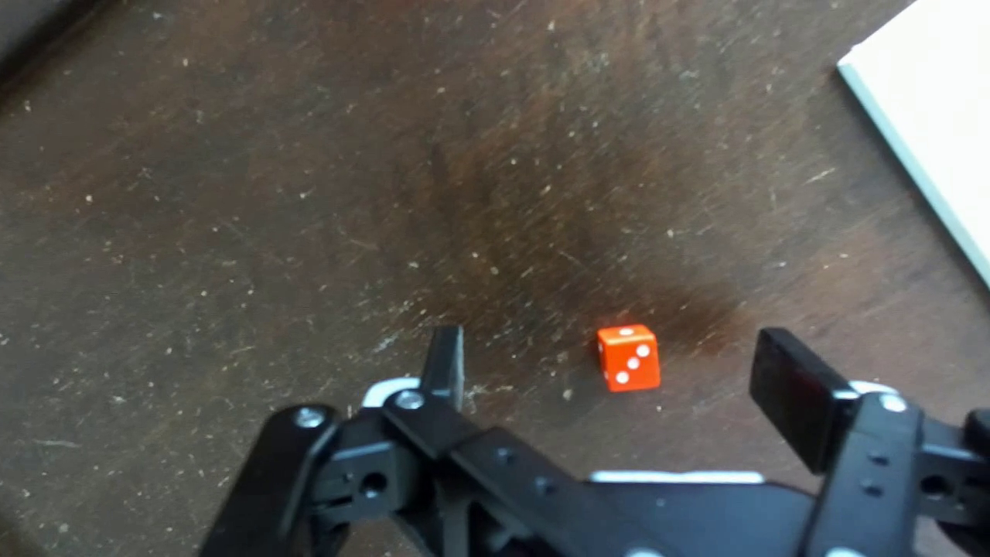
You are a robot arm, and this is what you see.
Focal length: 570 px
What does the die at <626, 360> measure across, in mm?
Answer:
That'd be about 17 millimeters.
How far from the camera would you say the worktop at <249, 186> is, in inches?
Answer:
About 6.8 inches from the camera.
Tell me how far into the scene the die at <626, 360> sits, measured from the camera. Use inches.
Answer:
It's roughly 6.5 inches from the lens.
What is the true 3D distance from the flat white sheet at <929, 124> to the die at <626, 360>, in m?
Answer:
Approximately 0.113 meters.
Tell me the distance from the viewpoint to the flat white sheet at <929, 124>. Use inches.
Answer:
Depth: 6.6 inches.
